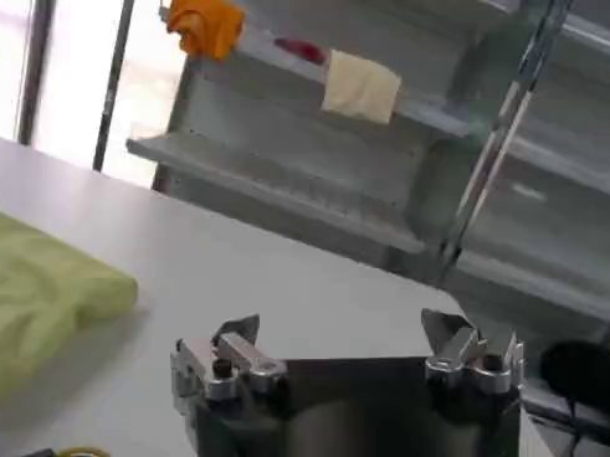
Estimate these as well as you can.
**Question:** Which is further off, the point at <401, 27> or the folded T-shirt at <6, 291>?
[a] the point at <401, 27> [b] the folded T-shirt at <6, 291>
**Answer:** a

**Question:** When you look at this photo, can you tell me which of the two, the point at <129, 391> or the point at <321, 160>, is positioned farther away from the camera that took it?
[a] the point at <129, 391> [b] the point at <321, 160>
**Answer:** b

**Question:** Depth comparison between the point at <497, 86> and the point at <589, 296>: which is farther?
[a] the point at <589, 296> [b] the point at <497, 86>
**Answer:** a

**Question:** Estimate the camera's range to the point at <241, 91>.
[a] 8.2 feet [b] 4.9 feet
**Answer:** b

